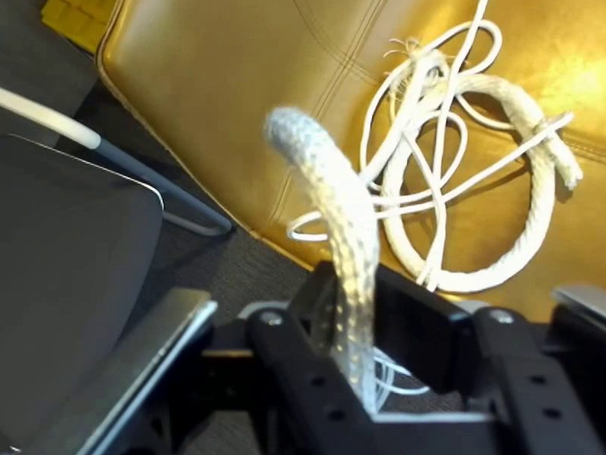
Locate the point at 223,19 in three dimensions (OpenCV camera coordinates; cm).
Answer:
(-6.2, -16.1, 43.2)

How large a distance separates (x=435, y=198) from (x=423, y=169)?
0.033 metres

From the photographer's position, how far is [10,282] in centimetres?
95.8

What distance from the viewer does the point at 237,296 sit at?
4.479ft

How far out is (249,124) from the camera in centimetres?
49.9

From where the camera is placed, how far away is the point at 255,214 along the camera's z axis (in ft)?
1.759

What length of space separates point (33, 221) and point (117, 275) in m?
0.207

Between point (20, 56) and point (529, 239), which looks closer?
point (529, 239)

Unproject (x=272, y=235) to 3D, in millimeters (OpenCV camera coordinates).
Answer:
(-31, 8, 562)

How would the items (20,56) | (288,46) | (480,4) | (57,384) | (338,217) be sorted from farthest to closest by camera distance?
1. (20,56)
2. (57,384)
3. (480,4)
4. (288,46)
5. (338,217)

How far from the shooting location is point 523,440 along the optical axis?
0.084 meters

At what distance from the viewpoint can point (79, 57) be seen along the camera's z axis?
142.6cm

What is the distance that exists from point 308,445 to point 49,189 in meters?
1.024

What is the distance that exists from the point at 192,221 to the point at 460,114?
0.899 metres

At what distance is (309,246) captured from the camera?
22.34 inches

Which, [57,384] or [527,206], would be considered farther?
[57,384]

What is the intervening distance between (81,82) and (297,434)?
1560mm

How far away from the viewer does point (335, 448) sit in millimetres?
80

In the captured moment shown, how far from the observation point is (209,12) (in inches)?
16.30

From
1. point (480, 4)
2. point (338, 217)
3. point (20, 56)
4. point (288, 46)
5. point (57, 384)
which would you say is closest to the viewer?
point (338, 217)

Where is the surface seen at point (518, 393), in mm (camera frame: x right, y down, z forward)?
(35, 27, 94)

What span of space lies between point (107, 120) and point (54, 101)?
0.142 meters

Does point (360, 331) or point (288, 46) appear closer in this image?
point (360, 331)
